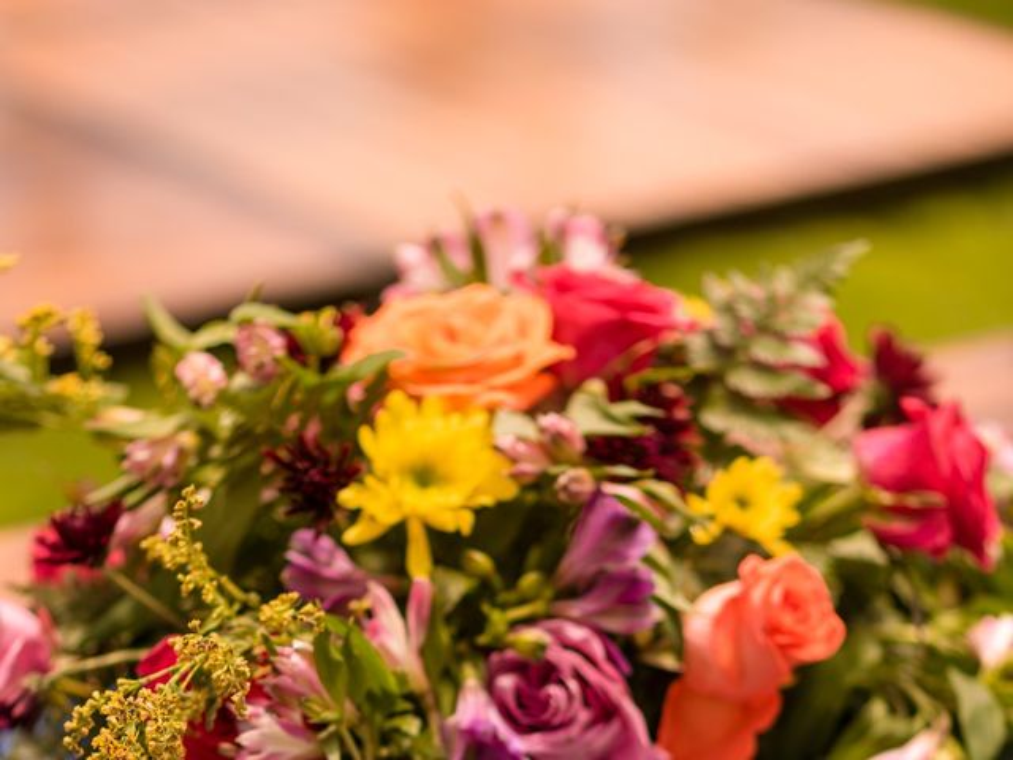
**Question:** How wide is the yellow flower at (424, 474), so I know how far to open the claw (centimetres)? Roughly is fine. Number only.
**Answer:** 6

**Question:** Can you estimate how wide the magenta flower at (936, 477) actually is (centimetres)? Roughly is fine. Number only.
**Answer:** 7

**Question:** Any idea how far the magenta flower at (936, 477) is from the orange rose at (466, 345) (centimetres)? Roughly is fine. Number only.
**Answer:** 18

**Question:** What's the real length of the orange rose at (466, 345), longest dimension (centimetres)? Roughly is fine. Number only.
**Answer:** 8

